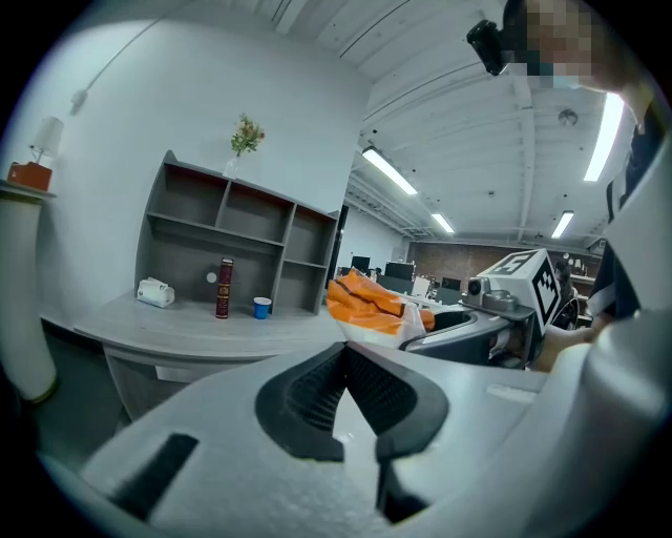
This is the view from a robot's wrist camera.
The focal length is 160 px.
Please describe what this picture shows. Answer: A wide-angle view past a gripper's dark jaws shows a desk with a grey shelf unit and a few small items, an orange and white bag, and a person at the right beside a device bearing black-and-white markers.
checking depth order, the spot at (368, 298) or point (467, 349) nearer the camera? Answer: Point (467, 349).
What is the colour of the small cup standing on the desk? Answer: Blue
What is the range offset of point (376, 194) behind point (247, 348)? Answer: 110.5 inches.
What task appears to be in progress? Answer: Handling items with hand-held grippers
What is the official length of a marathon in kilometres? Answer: 42.195 kilometres
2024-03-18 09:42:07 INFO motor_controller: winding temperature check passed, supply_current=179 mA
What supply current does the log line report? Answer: The log line reports a supply current of 179 mA.
